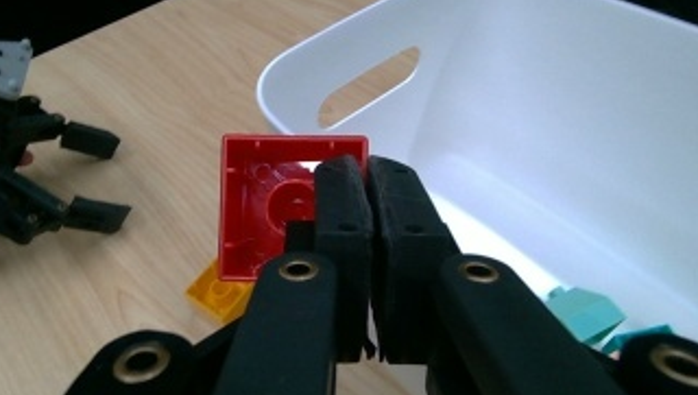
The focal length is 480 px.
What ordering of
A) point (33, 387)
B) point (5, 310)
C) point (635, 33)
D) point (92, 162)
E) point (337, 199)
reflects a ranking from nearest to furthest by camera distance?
point (337, 199) < point (635, 33) < point (33, 387) < point (5, 310) < point (92, 162)

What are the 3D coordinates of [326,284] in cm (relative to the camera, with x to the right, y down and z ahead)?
(-0.3, 1.3, 7.0)

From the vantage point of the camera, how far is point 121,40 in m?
0.49

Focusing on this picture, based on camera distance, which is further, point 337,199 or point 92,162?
point 92,162

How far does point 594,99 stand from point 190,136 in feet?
0.98

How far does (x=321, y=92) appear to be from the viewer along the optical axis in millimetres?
248

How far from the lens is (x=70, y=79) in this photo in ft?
1.49

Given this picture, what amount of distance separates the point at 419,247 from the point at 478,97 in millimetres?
268

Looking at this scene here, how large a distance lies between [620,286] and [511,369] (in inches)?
11.35

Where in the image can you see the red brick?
(282,204)

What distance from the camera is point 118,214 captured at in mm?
318

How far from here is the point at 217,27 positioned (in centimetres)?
50.7

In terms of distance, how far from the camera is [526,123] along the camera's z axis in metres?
0.31

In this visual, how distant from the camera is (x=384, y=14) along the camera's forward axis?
0.818 feet

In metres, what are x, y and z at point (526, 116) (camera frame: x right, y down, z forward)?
(0.115, -0.053, 0.312)

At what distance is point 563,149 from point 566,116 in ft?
0.08

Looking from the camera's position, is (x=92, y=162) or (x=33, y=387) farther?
(x=92, y=162)

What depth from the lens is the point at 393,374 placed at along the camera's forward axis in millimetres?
271
